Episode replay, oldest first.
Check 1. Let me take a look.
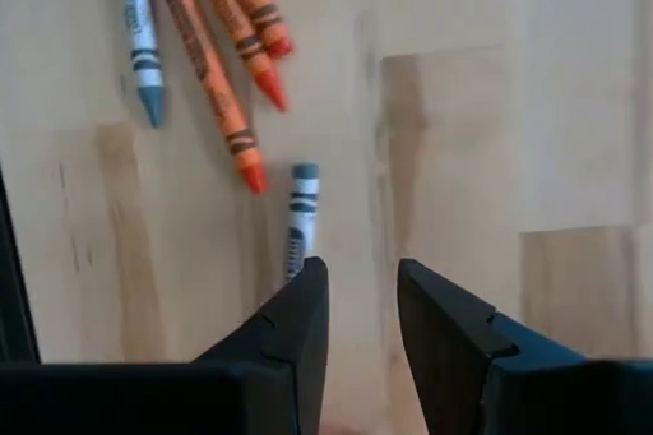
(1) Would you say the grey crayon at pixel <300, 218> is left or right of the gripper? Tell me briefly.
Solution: Left, that's it.
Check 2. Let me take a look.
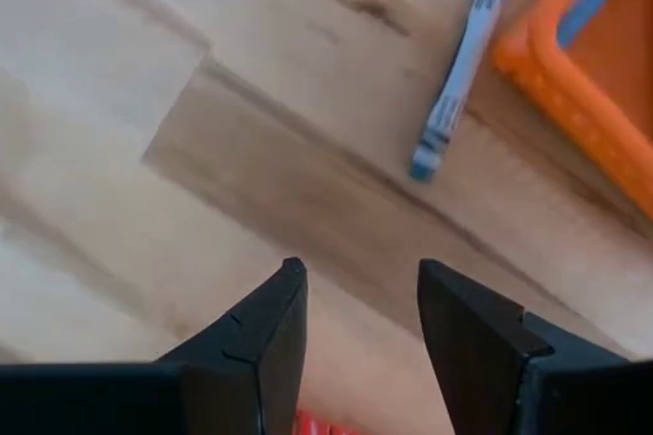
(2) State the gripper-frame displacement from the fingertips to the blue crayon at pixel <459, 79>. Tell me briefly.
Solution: 2.8 cm to the right, 4.8 cm up and 3.4 cm forward.
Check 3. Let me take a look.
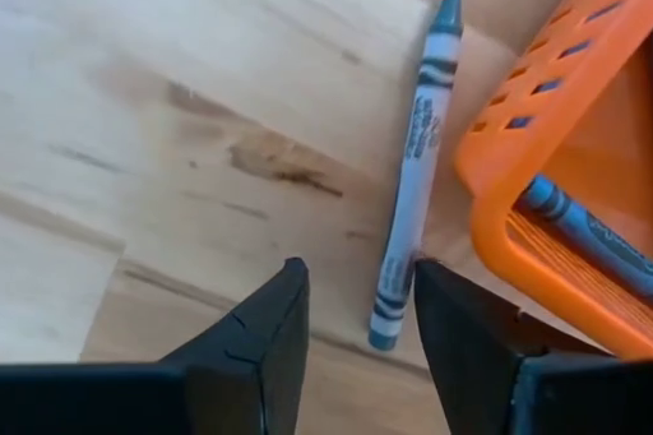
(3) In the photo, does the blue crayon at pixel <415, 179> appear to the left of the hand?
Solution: No.
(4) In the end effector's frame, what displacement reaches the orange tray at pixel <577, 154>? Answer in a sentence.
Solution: That's 5.4 cm to the right, 3.0 cm up and 1.1 cm forward.
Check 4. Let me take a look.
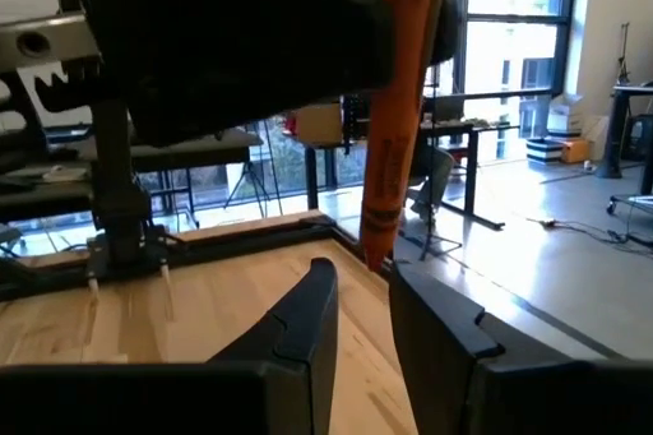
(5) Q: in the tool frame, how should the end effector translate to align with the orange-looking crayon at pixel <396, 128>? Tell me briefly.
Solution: Shift 0.1 cm to the right and 4.3 cm up.
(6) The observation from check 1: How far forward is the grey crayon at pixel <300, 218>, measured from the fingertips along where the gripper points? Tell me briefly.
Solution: I'd say 3.6 cm.
